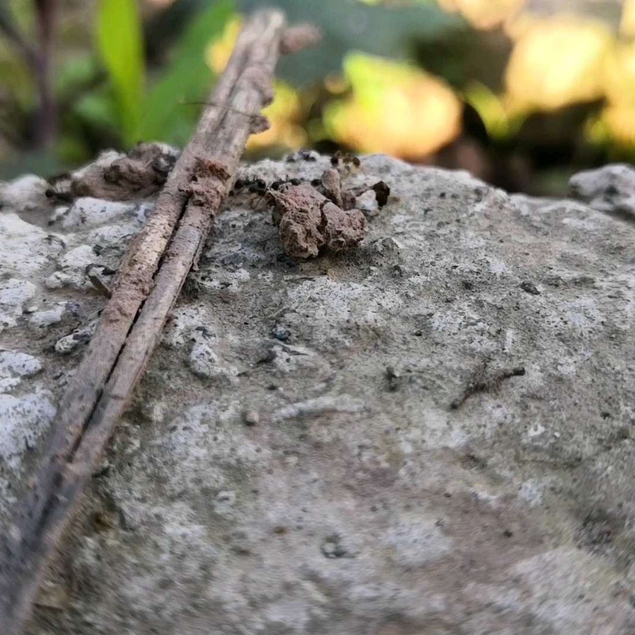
Prompt: does the brown debris clump seen at x=126, y=175 sit further than 30 centimeters away from the lens
(yes/no)
Response: No

Prompt: What's the distance to the spot at pixel x=150, y=542 from the camera position in centimetres? Roughly is fine. Answer in a sentence.
Response: The distance between the lens and the spot at pixel x=150, y=542 is 12 centimeters.

Prompt: Estimate how far the spot at pixel x=150, y=542 lies from the brown debris clump seen at x=126, y=175 in the physical scene. (Unit: centimetres) Roughly is fine. Answer in a sentence.
Response: The Euclidean distance from the brown debris clump seen at x=126, y=175 to the spot at pixel x=150, y=542 measures 6 centimeters.

